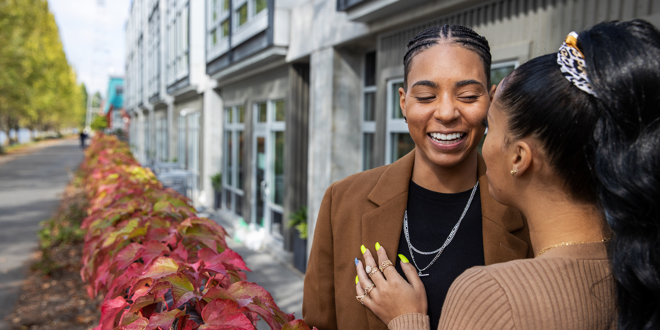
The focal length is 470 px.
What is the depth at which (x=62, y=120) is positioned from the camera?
259 feet

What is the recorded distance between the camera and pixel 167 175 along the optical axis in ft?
31.0

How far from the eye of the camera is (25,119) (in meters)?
51.4

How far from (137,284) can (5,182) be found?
63.2ft

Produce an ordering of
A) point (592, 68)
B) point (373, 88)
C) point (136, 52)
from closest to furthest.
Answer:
point (592, 68)
point (373, 88)
point (136, 52)

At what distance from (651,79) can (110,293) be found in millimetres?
2012

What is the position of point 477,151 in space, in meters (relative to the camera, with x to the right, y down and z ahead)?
(0.54, -0.05, 1.72)

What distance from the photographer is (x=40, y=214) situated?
11.0 metres

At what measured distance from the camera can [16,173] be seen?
20.8 m

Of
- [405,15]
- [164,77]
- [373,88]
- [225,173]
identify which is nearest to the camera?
[405,15]

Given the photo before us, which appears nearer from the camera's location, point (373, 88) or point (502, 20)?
point (502, 20)

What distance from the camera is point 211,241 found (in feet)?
6.99

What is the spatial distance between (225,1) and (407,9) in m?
7.25

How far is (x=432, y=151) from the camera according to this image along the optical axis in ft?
5.07

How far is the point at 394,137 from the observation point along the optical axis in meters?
5.12

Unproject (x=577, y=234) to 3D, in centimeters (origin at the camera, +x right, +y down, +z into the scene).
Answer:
(56, 16, 106)

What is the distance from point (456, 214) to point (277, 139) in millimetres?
7199

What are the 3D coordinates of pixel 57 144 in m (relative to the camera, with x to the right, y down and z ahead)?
(-32.27, -2.47, 55.41)

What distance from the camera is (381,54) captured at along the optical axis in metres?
5.25

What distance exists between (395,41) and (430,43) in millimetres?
3657

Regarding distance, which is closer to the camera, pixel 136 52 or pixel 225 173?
pixel 225 173

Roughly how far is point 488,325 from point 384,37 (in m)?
4.57

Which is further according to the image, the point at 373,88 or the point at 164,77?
the point at 164,77
